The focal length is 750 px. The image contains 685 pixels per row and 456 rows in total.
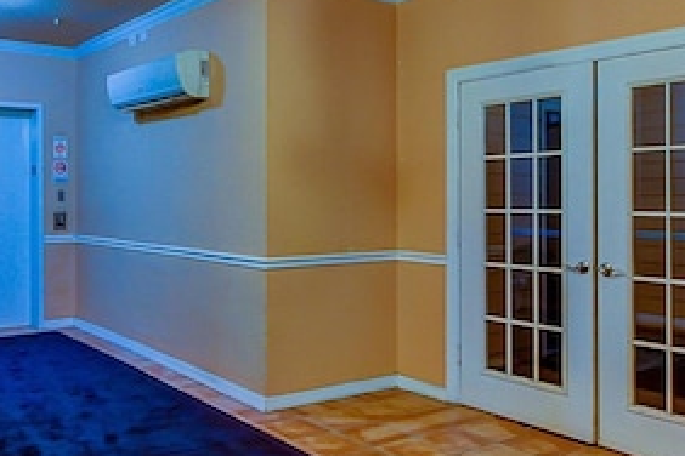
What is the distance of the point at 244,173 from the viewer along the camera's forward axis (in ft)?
14.2

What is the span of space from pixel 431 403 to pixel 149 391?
1674 millimetres

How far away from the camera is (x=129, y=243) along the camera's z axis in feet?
18.1

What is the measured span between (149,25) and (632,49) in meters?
3.16

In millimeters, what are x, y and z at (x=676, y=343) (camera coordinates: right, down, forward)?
(1459, 500, 3667)

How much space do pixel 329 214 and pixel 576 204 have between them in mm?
1362

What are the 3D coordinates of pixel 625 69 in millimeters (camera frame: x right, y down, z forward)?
(1299, -760, 3702)

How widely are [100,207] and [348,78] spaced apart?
2554mm

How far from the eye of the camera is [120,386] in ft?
15.0

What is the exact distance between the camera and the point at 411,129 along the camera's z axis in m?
4.76

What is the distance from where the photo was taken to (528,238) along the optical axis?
4.20 metres

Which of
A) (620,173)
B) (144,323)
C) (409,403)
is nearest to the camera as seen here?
(620,173)

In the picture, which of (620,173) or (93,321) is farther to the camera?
(93,321)

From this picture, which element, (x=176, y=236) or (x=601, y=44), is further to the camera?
(x=176, y=236)

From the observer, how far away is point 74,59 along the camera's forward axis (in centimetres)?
625

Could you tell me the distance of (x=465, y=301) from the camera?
4.49 meters

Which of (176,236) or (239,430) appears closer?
(239,430)

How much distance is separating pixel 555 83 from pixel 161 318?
118 inches

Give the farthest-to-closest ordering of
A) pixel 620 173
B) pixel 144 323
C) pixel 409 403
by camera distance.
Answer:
pixel 144 323, pixel 409 403, pixel 620 173

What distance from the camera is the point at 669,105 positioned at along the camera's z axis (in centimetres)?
359

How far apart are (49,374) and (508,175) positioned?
10.4ft

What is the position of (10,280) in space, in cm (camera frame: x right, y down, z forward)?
(-284, 45, 608)

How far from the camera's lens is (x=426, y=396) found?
470cm
